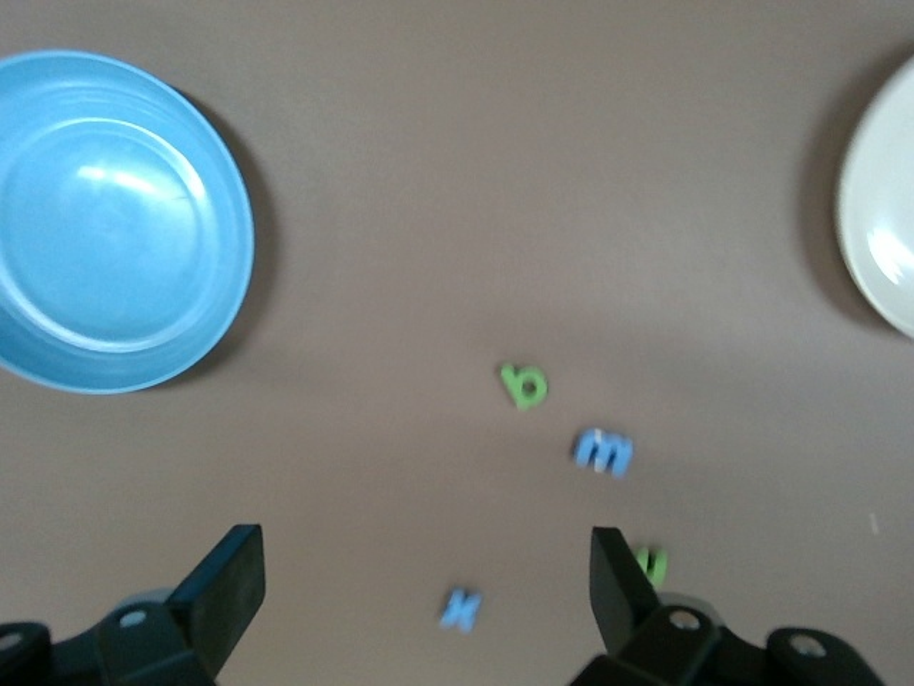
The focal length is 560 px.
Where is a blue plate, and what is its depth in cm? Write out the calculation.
Pixel: (129, 227)
Edge pixels: (126, 65), (126, 390)
Size in pixels = 390 - 65 = 325 px
True size ~ 19.2 cm
Distance = focal length * true size / size in pixels = 560 * 19.2 / 325 = 33.1 cm
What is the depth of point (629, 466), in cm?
39.8
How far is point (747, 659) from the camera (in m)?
0.100
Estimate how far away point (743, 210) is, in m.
0.370
